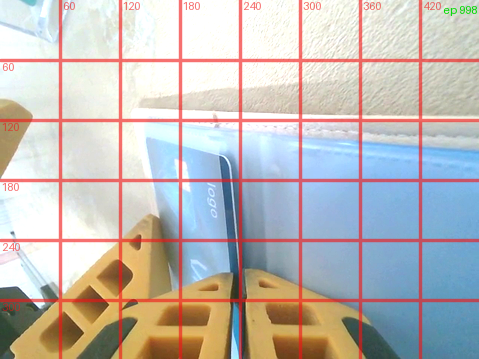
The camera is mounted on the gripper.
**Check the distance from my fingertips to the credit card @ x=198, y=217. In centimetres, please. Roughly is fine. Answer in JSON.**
{"answer_cm": 3}

